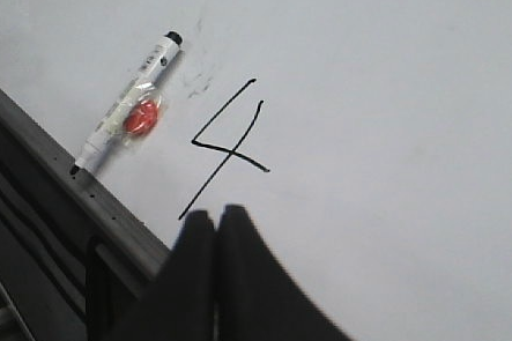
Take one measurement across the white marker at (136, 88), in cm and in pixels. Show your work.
True span ≈ 13.3 cm
Edges: (74, 173), (177, 34)
Apparent span = √((177 − 74)² + (173 − 34)²) = 173 px
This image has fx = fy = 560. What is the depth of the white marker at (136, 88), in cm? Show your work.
Distance = focal length × true span / apparent span = 560 × 13.3 / 173 = 43.1 cm
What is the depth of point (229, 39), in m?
0.42
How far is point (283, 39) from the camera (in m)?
0.39
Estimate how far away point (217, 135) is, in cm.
38.0
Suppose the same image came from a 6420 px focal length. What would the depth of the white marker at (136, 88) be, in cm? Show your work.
Distance = focal length × true span / apparent span = 6420 × 13.3 / 173 = 493.6 cm
